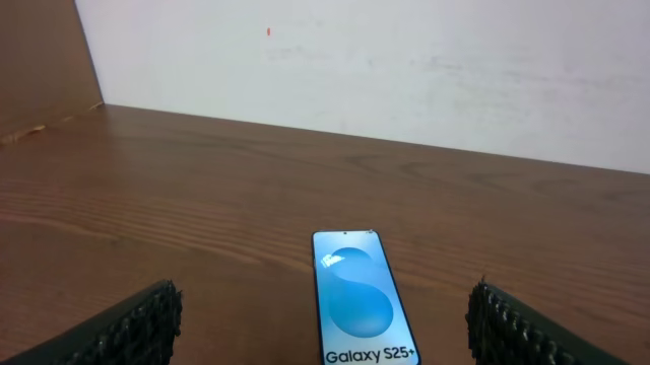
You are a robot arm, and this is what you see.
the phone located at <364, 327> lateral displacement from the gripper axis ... right 1.2 in
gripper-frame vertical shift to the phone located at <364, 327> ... down 5.9 in
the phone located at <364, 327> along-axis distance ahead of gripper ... 4.6 in
